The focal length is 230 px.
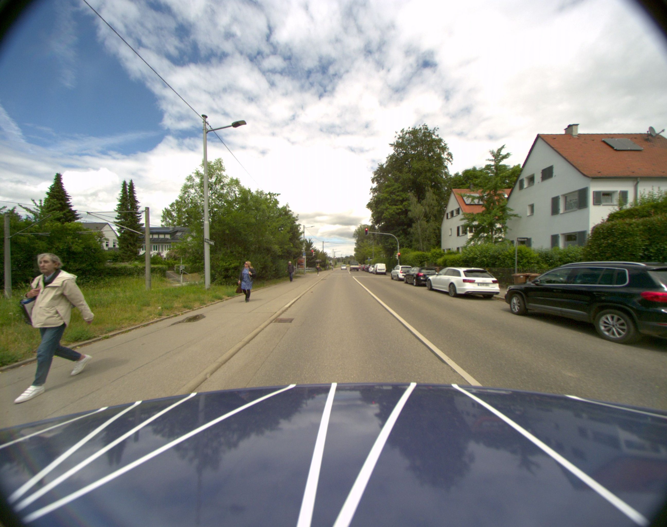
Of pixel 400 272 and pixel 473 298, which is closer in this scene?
pixel 473 298

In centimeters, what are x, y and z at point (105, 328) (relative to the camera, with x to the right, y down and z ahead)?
(-548, 148, 558)

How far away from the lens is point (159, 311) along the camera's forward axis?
284 inches

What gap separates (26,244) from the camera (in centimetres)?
2136

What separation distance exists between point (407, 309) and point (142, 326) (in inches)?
315

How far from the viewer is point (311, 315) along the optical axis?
782 cm

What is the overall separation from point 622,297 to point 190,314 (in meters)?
10.8

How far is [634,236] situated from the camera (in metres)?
7.48

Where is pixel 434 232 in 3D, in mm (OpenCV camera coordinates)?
(16478, -5553, 38606)

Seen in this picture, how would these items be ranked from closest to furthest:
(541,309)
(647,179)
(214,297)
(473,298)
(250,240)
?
(541,309) → (214,297) → (473,298) → (250,240) → (647,179)

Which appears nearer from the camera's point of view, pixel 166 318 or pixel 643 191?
pixel 166 318

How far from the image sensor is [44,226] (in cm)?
2136

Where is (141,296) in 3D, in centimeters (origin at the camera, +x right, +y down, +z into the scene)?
(-768, 119, 928)

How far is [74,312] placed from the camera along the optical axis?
3.00m

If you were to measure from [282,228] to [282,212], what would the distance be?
3.29 metres

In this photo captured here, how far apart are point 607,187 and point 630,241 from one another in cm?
1186

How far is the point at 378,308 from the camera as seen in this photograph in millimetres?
8675

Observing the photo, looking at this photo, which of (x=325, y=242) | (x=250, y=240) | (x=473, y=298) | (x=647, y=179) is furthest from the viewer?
(x=325, y=242)

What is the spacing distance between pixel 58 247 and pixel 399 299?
1229 inches

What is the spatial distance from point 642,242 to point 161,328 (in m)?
14.5

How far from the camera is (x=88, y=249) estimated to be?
2520 cm

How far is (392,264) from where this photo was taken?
41.8 metres

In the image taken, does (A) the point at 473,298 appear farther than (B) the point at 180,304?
Yes
